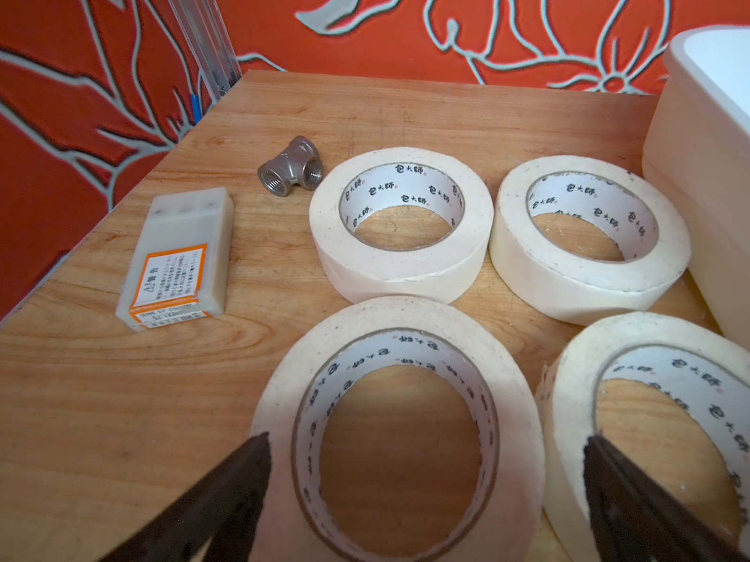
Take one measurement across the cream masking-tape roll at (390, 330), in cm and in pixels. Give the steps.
Actual span ≈ 11.3 cm
Edges: (251, 428), (540, 428)
Span in the image = 540 − 251 = 289 px
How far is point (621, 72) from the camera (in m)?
0.386
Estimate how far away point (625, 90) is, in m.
0.399
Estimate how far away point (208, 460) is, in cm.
14.5
